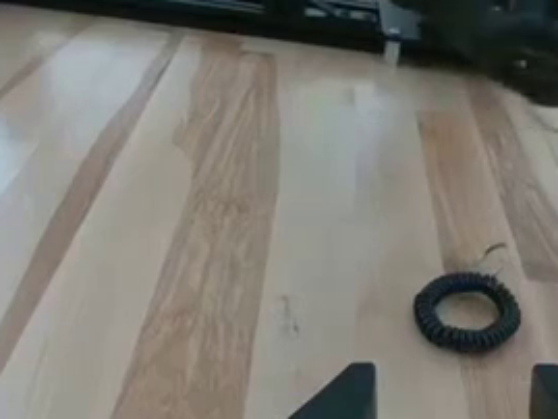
<question>How far away from the viewer does point x=218, y=249 sit? Roughly is fine. Tell me briefly.</question>
<answer>About 33 centimeters from the camera.</answer>
<question>In this picture, how far from the camera is point x=260, y=67? Roughly is fine. Tell me briefly.</question>
<answer>That's 52 centimeters.</answer>
<question>How far does the camera sit from point x=353, y=322? Roughly is fine. Tell me briefly.</question>
<answer>Looks like 29 centimeters.</answer>
